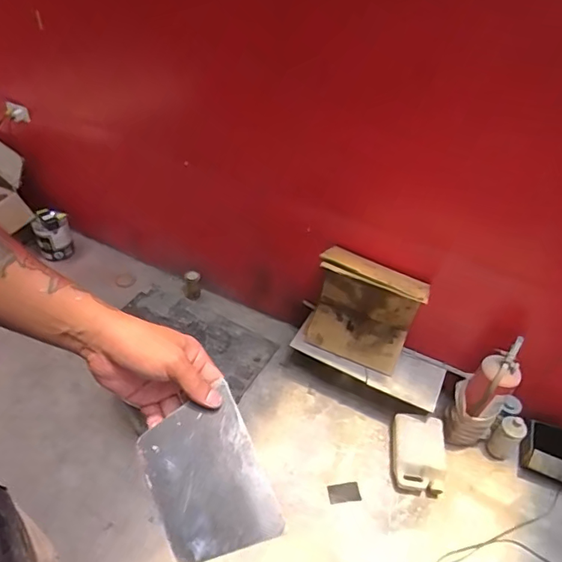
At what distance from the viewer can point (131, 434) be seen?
1842 millimetres

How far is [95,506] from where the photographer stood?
1.627 meters

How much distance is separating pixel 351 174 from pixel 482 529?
4.223 ft

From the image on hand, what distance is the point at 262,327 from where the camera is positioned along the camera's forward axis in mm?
2181

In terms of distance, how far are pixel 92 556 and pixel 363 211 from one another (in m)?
1.408

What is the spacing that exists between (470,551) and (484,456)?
371 millimetres

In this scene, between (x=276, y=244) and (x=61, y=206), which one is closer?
(x=276, y=244)

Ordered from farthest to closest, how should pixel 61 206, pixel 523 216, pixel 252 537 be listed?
pixel 61 206
pixel 523 216
pixel 252 537

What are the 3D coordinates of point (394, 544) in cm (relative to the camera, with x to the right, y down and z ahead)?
(38.7, 89.8, 163.5)

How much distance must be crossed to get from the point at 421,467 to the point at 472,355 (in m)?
0.466

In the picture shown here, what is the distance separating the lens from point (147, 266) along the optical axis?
230.9 centimetres

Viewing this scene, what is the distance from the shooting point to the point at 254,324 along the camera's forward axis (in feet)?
7.191

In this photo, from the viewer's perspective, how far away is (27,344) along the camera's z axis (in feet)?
6.299

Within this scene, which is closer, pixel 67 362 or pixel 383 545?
pixel 383 545

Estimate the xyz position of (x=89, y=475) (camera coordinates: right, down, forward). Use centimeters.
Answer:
(-69.5, 70.9, 175.1)

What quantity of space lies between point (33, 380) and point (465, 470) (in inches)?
66.14

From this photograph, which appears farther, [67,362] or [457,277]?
[67,362]

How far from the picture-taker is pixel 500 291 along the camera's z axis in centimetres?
164.7

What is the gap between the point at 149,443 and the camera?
0.431 metres

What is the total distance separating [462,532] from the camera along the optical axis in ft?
5.394

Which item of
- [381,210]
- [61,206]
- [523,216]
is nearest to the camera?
[523,216]

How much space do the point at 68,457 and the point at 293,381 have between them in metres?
0.907

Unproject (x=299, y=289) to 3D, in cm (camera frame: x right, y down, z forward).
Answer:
(7.6, 3.5, 203.4)
